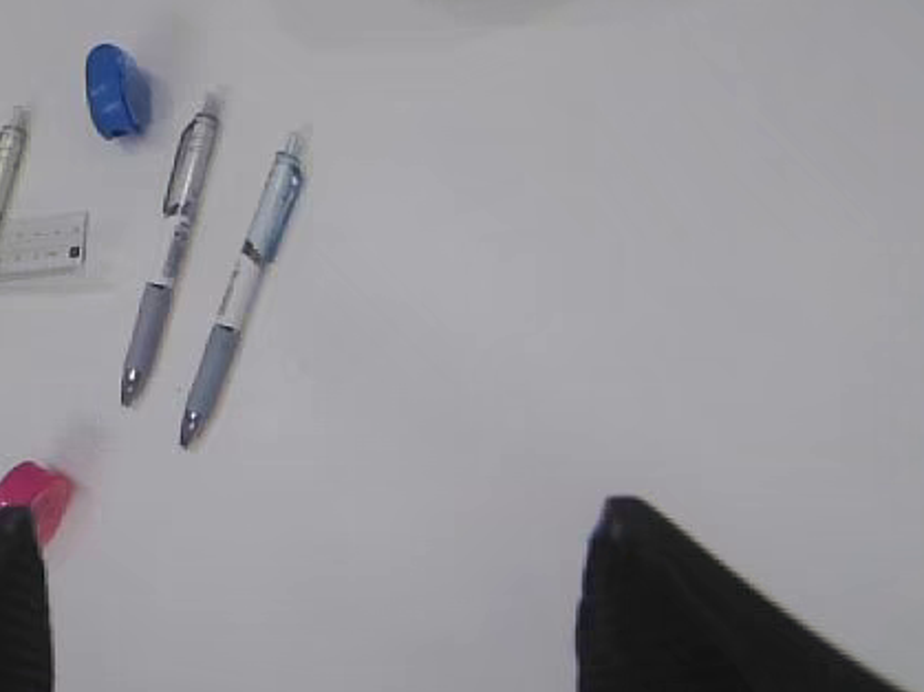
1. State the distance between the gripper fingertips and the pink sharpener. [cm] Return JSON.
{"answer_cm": 36.1}
